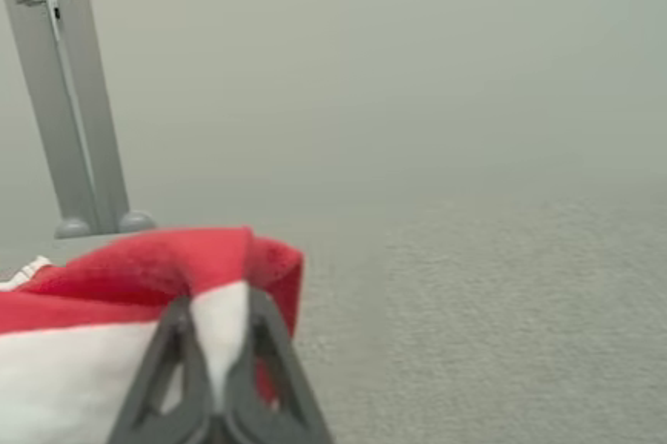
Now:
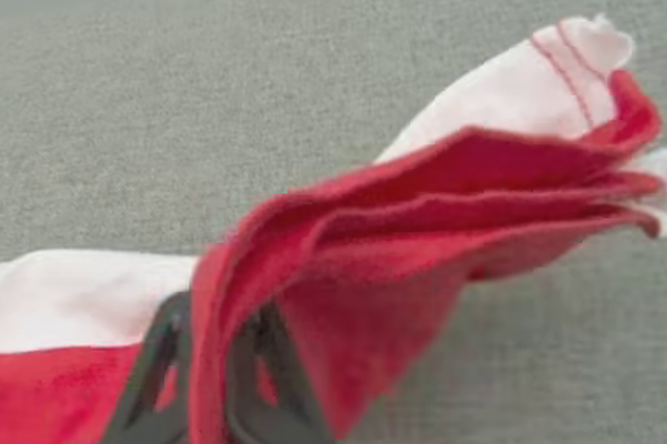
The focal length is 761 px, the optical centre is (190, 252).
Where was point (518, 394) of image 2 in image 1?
out of view
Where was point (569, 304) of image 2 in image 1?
[381, 407]
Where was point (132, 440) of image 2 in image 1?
on the gripper
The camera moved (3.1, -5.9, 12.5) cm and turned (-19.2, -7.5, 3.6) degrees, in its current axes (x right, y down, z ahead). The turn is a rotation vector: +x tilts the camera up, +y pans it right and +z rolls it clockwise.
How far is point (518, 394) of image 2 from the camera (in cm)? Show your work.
In image 1: out of view, so can't triangulate
Depth ≈ 16.8 cm
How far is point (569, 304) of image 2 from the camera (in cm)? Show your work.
In image 1: (381, 407)
Lens distortion: small
With the camera's turn undone = (381, 407) rotated by (19.2, 7.5, -3.6) degrees = (491, 134)
Parallax in y = 134 − 304 = -170 px
Pixels from centre = 134 − 252 = -118 px
Depth = (focal length × move down − pixels from centre × move ahead) / parallax = (761 × (-5.9) − (-118) × 12.5) / (-170) = (-4489.9 − (-1475)) / (-170) = -3014.9 / (-170) = 17.7 cm
